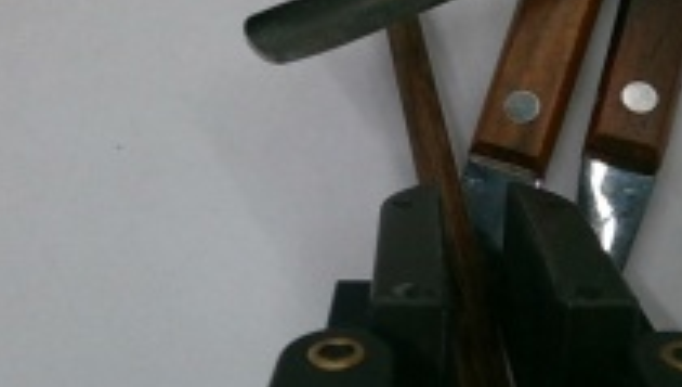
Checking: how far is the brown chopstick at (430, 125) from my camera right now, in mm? 122 mm
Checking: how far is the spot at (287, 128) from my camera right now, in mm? 130 mm
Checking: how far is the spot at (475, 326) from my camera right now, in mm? 89 mm
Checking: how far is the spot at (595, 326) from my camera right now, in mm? 67 mm
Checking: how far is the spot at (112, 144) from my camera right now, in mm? 135 mm
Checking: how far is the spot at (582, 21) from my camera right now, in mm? 119 mm
